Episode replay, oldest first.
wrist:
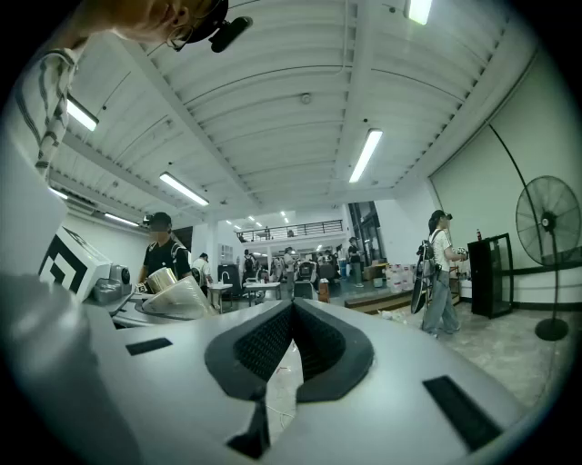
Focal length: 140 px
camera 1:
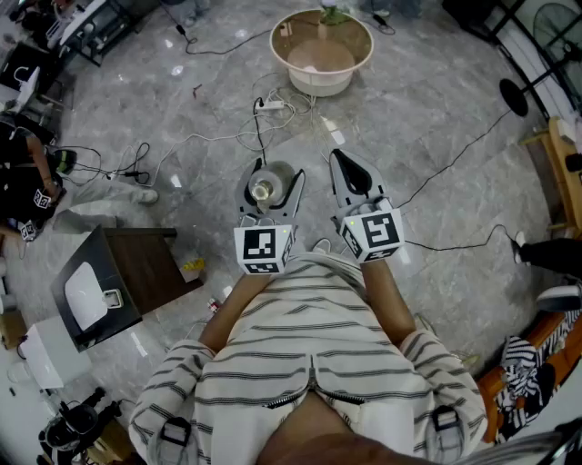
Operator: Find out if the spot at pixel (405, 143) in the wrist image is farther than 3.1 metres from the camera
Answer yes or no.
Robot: No
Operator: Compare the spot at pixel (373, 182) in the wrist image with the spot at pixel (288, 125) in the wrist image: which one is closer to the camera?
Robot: The spot at pixel (288, 125) in the wrist image
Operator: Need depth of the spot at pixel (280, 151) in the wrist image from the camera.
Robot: Approx. 1.96 metres
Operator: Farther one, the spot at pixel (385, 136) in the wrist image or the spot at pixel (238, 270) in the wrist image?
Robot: The spot at pixel (238, 270) in the wrist image
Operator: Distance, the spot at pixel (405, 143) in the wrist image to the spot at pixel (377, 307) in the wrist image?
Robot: Approx. 3.12 metres
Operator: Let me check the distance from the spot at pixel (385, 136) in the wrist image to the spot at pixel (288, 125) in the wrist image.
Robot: Approx. 1.54 metres
